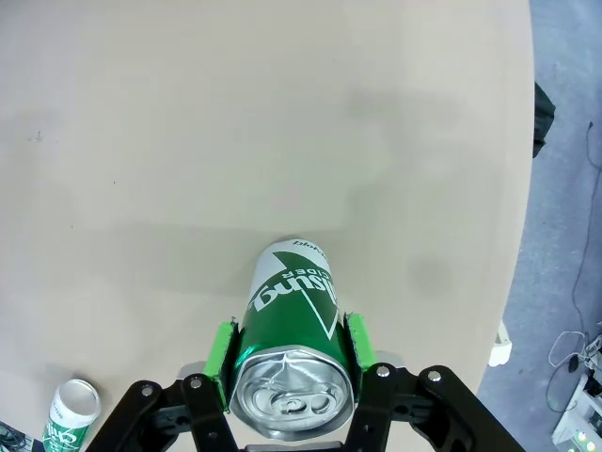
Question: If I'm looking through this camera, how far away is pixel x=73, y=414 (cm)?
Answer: 23.9 cm

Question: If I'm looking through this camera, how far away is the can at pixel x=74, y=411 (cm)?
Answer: 24.3 cm

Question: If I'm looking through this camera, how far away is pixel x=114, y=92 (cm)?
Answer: 21.7 cm

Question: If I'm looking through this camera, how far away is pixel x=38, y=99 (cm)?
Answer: 21.5 cm

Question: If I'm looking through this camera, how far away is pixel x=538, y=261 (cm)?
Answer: 120.2 cm

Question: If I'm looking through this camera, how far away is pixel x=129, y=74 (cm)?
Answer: 21.4 cm

